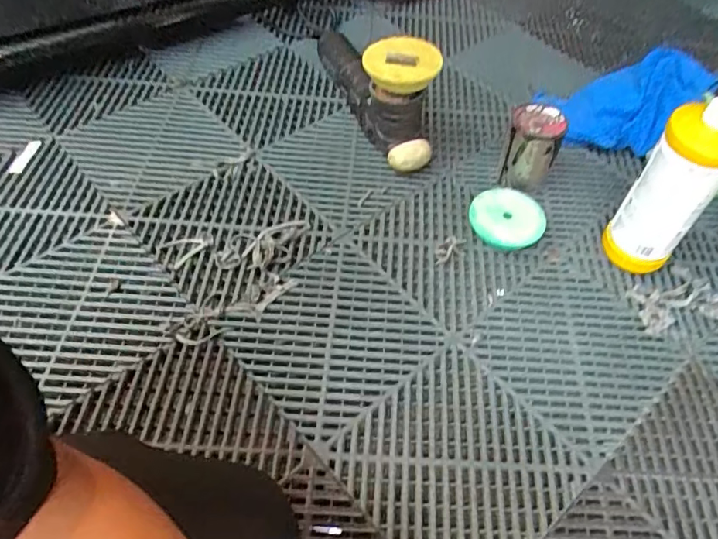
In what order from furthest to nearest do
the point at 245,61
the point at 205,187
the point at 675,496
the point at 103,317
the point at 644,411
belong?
the point at 245,61
the point at 205,187
the point at 103,317
the point at 644,411
the point at 675,496

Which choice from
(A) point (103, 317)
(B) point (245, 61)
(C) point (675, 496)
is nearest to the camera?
(C) point (675, 496)

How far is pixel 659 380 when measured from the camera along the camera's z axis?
0.581 m

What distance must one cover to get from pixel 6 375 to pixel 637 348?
594 mm

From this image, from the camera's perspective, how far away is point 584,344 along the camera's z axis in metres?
0.607

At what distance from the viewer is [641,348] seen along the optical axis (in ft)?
1.980

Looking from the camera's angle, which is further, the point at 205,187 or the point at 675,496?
the point at 205,187

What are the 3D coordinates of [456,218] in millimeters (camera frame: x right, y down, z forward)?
(135, -70, 735)

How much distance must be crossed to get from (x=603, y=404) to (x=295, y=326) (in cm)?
34.6

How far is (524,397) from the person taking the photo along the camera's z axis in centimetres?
56.6

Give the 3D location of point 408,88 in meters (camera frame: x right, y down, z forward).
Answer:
(0.064, -0.228, 0.676)

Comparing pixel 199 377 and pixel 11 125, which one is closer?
pixel 199 377

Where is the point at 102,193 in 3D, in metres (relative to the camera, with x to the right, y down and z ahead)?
(-0.334, -0.100, 0.730)

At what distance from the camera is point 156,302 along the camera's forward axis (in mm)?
628

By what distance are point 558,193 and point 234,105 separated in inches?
20.97

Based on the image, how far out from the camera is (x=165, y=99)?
0.848 metres

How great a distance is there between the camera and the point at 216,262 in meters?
0.659

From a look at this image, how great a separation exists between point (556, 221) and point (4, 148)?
767 millimetres

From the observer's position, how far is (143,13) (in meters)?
0.994

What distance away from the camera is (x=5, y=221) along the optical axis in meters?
0.705

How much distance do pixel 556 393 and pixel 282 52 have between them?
76.6cm

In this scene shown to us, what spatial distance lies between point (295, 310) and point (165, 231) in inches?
8.14

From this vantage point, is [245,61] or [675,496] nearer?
[675,496]
